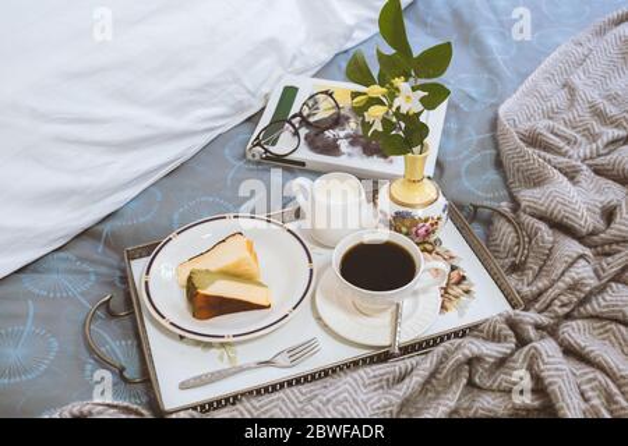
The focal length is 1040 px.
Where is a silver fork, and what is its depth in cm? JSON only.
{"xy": [274, 361], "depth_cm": 110.7}
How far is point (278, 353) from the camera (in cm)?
111.8
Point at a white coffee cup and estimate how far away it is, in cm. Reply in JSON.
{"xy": [395, 294], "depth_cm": 110.7}
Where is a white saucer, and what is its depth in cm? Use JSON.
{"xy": [373, 325], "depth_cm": 114.1}
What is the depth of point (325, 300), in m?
1.166
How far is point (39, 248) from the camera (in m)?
1.233
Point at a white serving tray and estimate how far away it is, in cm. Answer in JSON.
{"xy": [304, 326], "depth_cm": 115.4}
